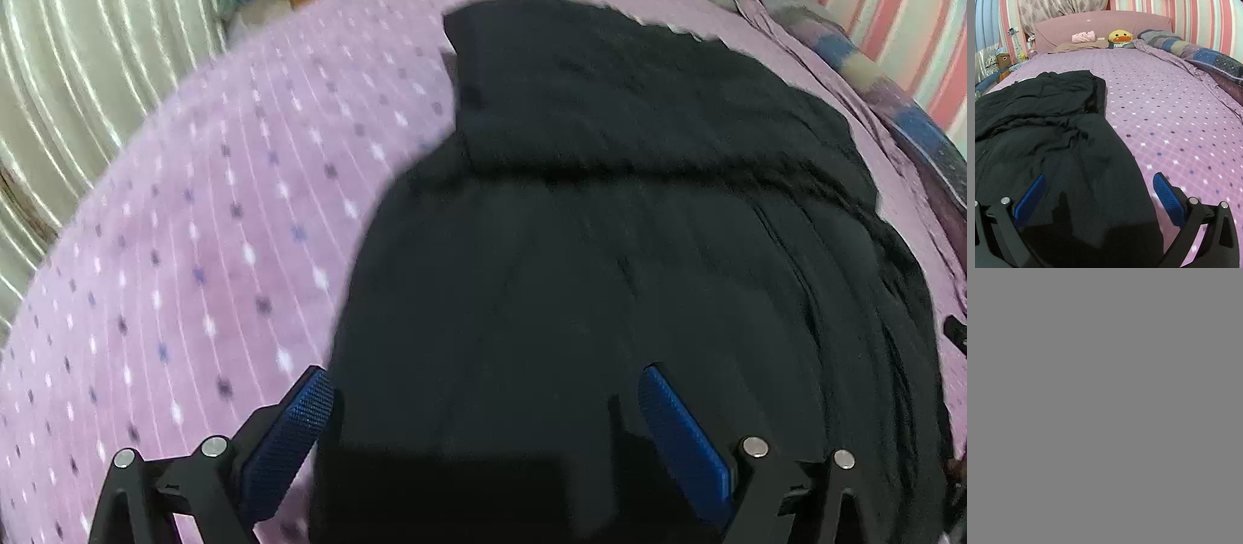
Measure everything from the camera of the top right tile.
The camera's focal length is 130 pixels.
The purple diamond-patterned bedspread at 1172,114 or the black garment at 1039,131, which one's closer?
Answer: The black garment.
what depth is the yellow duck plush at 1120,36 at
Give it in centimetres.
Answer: 125 centimetres.
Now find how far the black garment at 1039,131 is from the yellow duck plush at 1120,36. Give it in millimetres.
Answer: 1594 millimetres.
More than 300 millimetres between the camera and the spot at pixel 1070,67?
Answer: Yes.
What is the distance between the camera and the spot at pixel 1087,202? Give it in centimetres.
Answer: 14 centimetres.
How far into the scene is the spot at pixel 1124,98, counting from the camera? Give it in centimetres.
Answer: 37 centimetres.
